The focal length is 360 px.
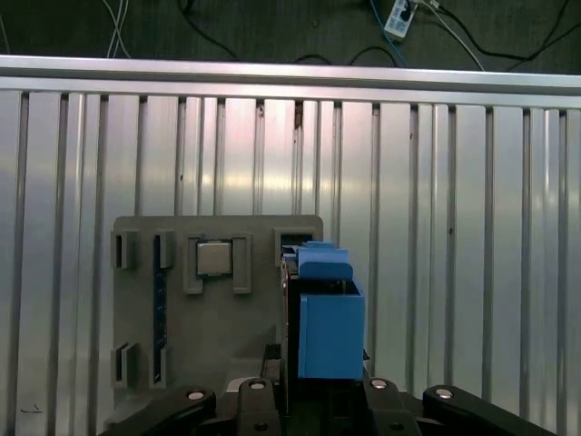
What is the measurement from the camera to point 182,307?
354 mm

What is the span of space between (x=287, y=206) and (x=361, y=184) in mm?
80

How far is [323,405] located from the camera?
115 mm

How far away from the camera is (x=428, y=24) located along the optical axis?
4.069 feet

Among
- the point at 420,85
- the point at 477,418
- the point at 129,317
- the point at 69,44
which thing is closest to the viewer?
the point at 477,418

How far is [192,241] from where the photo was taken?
13.71 inches

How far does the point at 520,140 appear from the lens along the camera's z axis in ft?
1.231

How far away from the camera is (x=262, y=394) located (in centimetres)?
10.4

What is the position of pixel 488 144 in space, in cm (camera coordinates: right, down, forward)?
(21.3, -8.2, 37.9)

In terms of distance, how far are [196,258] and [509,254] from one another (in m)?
0.319

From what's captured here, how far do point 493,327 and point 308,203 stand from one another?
230 mm

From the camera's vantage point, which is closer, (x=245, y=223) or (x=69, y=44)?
(x=245, y=223)

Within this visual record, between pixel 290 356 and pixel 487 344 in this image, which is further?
pixel 487 344

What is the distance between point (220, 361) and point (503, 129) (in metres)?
0.376

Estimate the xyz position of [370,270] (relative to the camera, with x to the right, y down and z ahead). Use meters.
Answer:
(0.085, 0.049, 0.370)

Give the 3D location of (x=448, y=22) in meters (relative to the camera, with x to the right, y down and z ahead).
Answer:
(0.560, -0.698, 1.244)

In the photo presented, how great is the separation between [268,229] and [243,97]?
13.9 cm

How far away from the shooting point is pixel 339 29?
1.225 m

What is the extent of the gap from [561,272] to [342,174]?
252mm

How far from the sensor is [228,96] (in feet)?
1.217

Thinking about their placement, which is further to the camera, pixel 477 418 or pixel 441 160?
pixel 441 160

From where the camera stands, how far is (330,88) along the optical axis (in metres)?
0.371

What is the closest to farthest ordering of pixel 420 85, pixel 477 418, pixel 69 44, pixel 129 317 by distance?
pixel 477 418 < pixel 129 317 < pixel 420 85 < pixel 69 44
